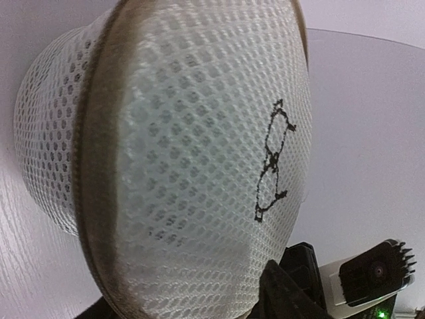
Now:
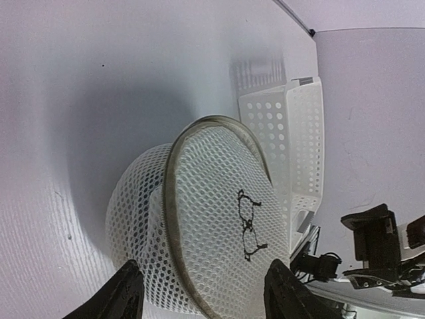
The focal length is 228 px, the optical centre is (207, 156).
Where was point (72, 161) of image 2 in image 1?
out of view
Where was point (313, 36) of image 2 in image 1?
hidden
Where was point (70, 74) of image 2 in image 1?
out of view
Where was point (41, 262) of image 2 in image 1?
out of view
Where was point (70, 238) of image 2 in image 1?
out of view
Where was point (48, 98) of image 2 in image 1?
out of view
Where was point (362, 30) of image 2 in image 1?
[312, 31]
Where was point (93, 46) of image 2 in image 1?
out of view
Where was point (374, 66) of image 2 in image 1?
[319, 66]
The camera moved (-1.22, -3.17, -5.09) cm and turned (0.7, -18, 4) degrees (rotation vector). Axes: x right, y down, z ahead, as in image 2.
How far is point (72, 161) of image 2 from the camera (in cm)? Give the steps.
Same point in image 1: out of view, so can't triangulate
Depth ≈ 17.0 cm
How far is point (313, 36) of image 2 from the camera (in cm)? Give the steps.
Same point in image 1: hidden, so can't triangulate
Depth ≈ 70.0 cm
